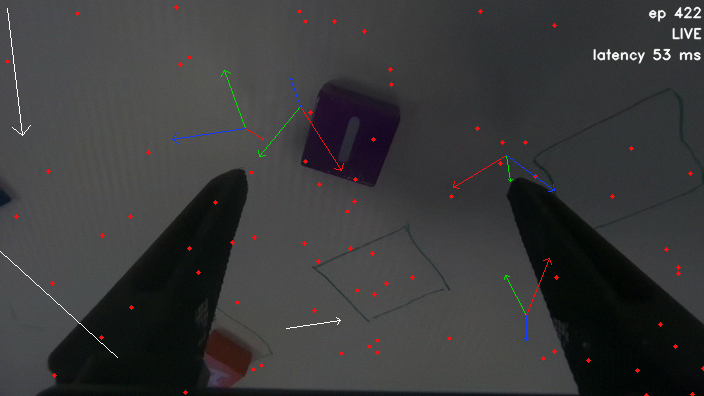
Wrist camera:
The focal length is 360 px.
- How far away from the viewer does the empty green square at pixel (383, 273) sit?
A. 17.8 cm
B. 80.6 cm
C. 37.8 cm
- A
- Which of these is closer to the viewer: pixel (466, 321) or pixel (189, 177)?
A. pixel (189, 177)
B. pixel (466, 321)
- A
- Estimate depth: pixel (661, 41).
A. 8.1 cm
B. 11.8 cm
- B
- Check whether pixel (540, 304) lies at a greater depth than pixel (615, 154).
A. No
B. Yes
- B
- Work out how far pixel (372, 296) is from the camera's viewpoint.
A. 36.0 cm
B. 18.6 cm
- B
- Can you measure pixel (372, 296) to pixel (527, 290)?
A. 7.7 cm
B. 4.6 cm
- A
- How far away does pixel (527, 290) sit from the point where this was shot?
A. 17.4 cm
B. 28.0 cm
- A
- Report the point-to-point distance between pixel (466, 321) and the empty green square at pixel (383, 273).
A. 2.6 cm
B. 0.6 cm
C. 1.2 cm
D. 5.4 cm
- D
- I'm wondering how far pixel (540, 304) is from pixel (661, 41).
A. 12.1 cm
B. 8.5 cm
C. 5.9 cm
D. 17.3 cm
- A
